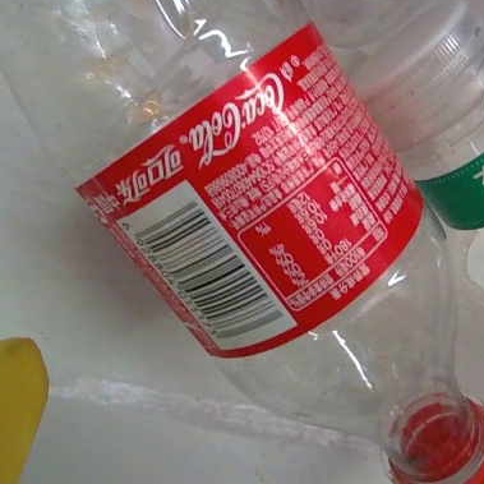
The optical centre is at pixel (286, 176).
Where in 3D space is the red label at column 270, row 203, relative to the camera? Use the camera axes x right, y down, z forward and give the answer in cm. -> (-0.3, 0.5, 8.7)
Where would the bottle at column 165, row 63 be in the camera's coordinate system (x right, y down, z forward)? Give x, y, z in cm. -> (-2.0, -1.9, 8.4)
